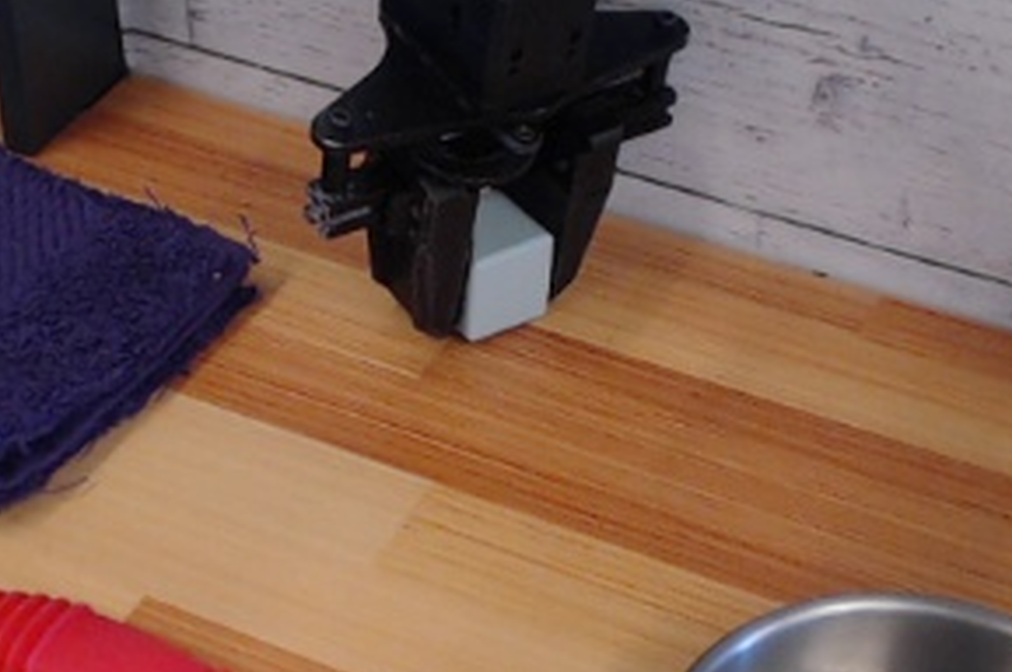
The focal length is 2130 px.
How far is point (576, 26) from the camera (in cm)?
47.5
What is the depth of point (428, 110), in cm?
47.7
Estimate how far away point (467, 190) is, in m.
0.488
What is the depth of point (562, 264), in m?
0.535
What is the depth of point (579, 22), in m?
0.474
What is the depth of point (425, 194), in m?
0.482
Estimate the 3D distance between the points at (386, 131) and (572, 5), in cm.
4.9
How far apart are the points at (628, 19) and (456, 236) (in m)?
0.069
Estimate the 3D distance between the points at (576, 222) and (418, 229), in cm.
5.0
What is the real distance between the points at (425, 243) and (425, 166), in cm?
1.8
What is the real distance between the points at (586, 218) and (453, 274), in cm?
4.0
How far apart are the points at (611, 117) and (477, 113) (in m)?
0.043
